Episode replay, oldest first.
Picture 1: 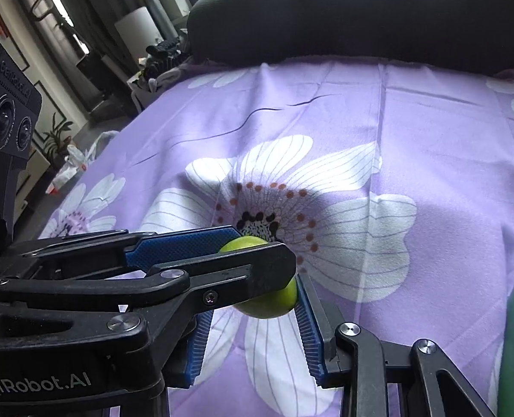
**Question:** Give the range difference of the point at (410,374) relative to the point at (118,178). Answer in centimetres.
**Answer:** -29.7

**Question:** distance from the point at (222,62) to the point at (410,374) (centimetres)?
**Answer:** 63.6

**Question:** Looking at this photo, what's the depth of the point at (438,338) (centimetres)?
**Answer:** 9.9

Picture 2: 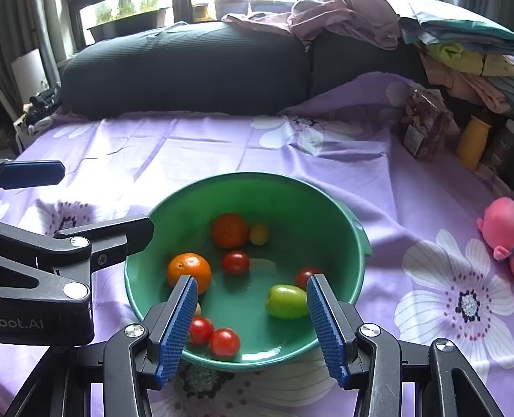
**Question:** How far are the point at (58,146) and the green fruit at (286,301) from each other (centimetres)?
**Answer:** 63.4

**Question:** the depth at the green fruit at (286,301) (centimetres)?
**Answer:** 22.5

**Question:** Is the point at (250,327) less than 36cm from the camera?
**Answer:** yes

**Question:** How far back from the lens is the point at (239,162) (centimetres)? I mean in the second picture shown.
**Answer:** 41.9

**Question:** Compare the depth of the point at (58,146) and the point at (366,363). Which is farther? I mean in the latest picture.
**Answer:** point at (58,146)

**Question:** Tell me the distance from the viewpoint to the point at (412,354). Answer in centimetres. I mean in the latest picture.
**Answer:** 6.9

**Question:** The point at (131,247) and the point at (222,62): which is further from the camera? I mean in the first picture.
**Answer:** point at (222,62)

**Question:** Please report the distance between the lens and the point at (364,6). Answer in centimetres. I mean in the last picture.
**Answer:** 39.1

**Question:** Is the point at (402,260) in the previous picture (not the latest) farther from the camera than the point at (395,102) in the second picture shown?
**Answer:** no

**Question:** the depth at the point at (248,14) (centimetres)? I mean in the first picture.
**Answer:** 45.1

